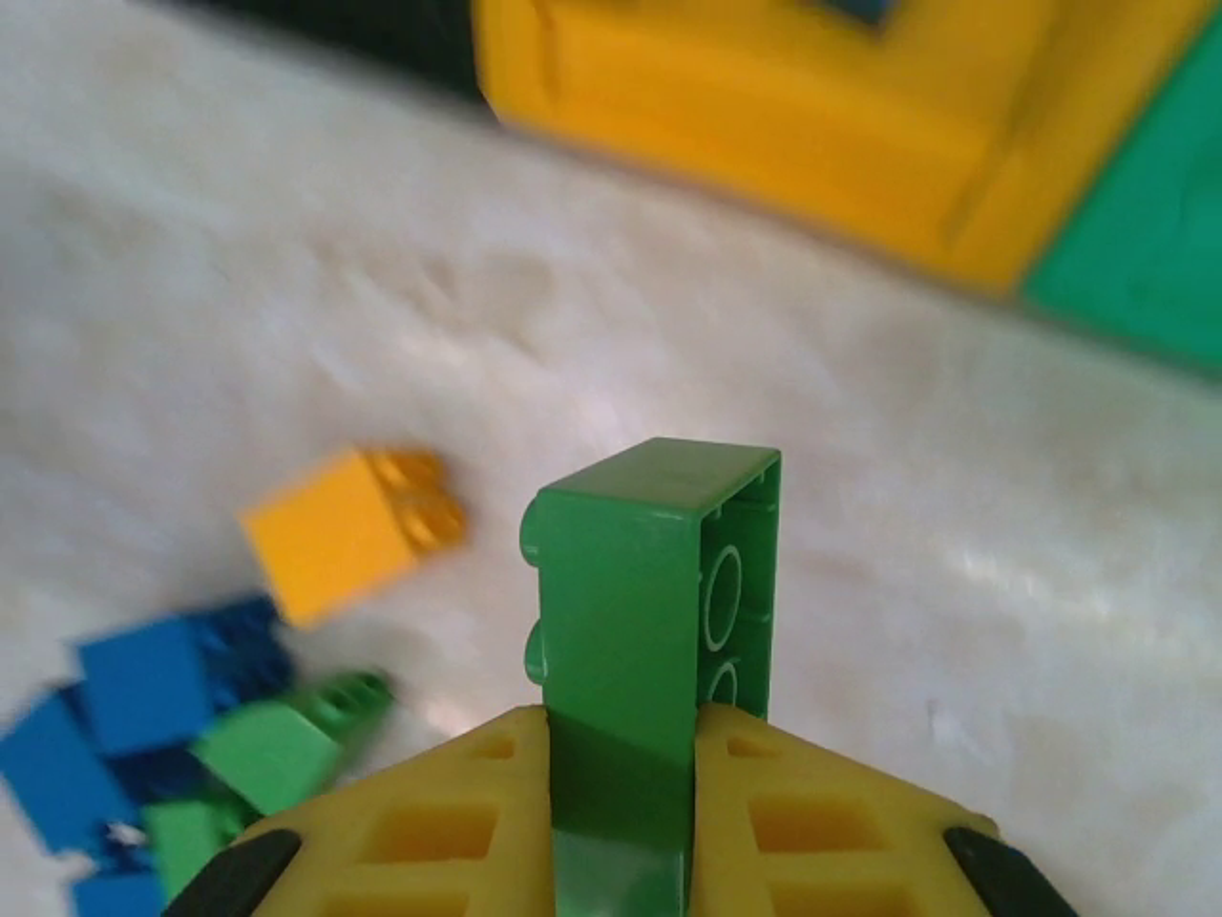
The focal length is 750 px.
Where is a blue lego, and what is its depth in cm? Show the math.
Pixel: (167, 677)
Edge pixels: (168, 619), (201, 733)
Apparent size = sqrt((201 - 168)^2 + (733 - 619)^2) = 119 px
Real size ≈ 3.1 cm
Distance = focal length * real size / apparent size = 750 * 3.1 / 119 = 19.5 cm
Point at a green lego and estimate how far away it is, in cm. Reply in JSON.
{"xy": [277, 753], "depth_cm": 18.8}
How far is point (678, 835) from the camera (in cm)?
8.3
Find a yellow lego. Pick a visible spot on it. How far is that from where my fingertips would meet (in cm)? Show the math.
Where the fingertips would meet: at (616, 750), depth ≈ 9.3 cm
Yellow lego: at (358, 524), depth ≈ 18.1 cm
Ahead = object depth - fingertip depth = 18.1 - 9.3 = 8.8 cm
Right of the fingertips ≈ -6.2 cm
Down from the fingertips ≈ -2.1 cm
Total distance = sqrt(ahead^2 + right^2 + down^2) = sqrt(8.8^2 + (-6.2)^2 + (-2.1)^2) = 11.0 cm
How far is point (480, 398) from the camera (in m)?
0.207
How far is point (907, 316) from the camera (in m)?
0.181
